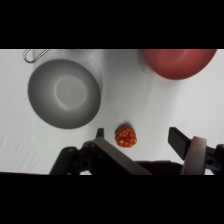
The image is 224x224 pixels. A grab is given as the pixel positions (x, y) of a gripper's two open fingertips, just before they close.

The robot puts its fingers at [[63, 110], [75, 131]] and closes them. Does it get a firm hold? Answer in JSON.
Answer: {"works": true}

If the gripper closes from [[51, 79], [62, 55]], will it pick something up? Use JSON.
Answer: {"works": false, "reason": "slips"}

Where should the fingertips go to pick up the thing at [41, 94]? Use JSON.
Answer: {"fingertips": [[32, 65], [56, 86]]}

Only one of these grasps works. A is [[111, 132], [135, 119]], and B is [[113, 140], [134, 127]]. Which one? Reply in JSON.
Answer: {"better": "B", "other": "slips"}

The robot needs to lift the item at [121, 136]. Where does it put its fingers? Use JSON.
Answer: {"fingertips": [[111, 139], [138, 131]]}

